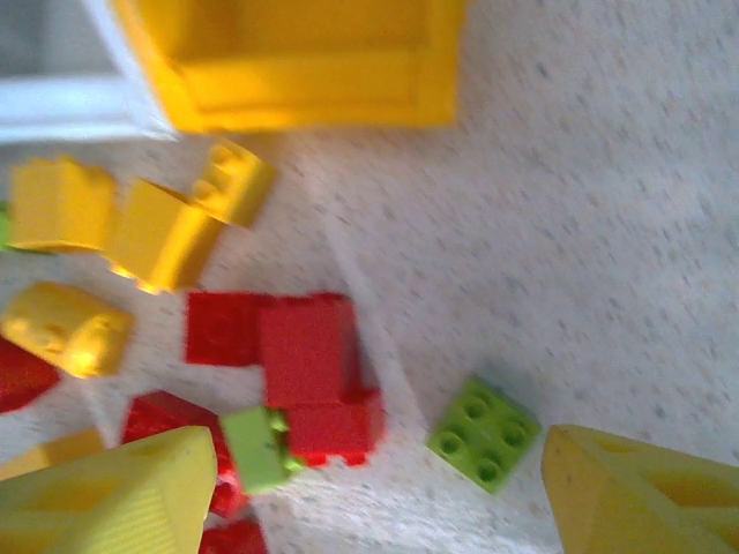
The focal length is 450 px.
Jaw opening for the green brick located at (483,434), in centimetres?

3.1

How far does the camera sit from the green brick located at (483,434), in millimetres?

166

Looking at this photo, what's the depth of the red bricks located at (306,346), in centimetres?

17.2

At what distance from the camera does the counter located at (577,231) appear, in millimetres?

180

